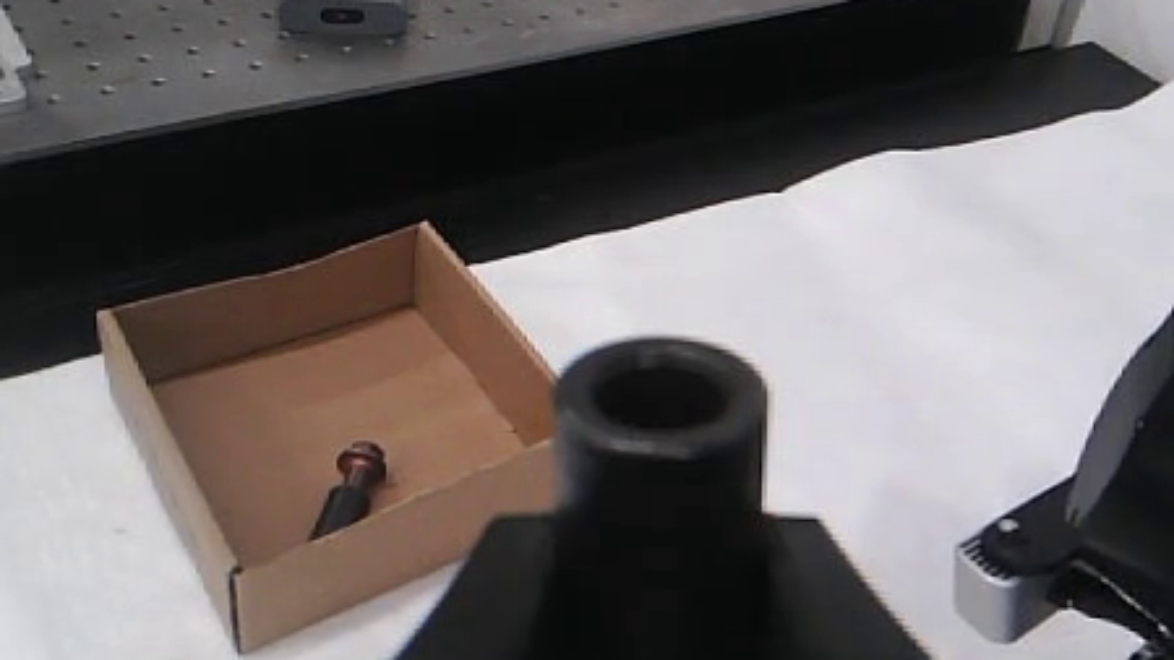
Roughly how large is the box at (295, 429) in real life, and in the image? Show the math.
Real span ≈ 15.4 cm
Opposite edges: (160, 489), (518, 331)
Span in pixels = √((518 − 160)² + (489 − 331)²) = 391 px
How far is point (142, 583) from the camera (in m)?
0.489
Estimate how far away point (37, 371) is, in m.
0.570
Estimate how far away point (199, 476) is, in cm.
52.8
